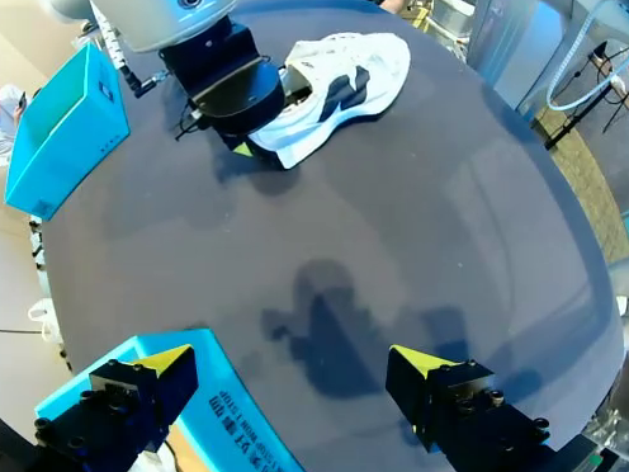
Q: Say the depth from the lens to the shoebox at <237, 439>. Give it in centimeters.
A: 20.1 cm.
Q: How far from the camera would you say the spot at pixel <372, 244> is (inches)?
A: 12.8 in.
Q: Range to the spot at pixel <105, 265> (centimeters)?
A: 34.7 cm.
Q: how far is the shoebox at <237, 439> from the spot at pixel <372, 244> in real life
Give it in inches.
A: 10.6 in.
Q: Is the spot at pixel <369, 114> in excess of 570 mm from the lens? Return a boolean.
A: False
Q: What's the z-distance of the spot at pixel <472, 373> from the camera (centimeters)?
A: 6.9 cm.
